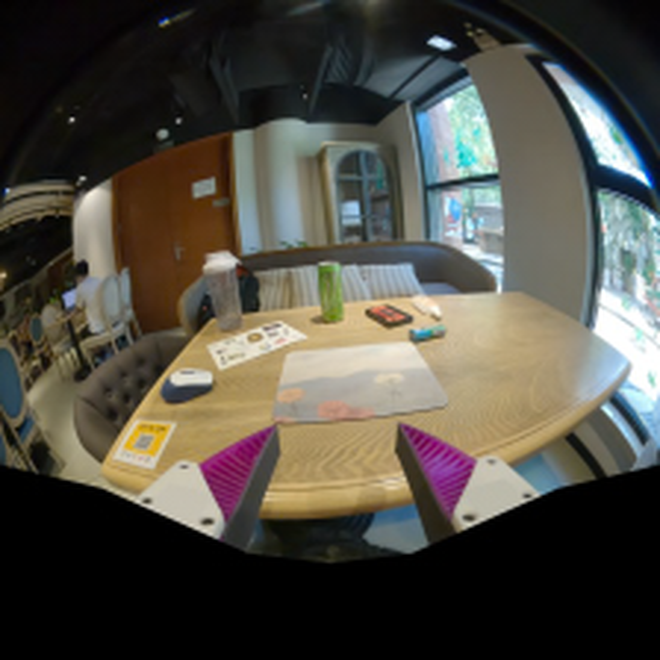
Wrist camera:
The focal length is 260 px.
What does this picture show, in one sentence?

It shows a robotic-style gripper in front of a table with various small items on it, in a café-like room with a sofa, chairs and large windows.

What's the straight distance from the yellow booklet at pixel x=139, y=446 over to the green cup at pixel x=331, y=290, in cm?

54.1 centimetres

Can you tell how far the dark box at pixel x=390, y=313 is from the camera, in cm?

64.8 centimetres

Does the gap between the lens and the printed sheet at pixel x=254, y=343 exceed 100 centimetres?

no

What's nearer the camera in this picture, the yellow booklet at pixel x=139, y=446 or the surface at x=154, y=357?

the yellow booklet at pixel x=139, y=446

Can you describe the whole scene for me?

A light wooden table holds a green can, a clear bottle, a computer mouse, a mat with a flower design, a sheet of stickers or small pictures, a card with a QR code and a few small items. Behind it are a curved sofa with striped cushions, a wooden door and a glass-fronted cabinet, with tall windows on the right. Two gripper fingers with purple inner surfaces reach in from the bottom, and a person sits in the background on the left.

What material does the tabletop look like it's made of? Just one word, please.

Wood

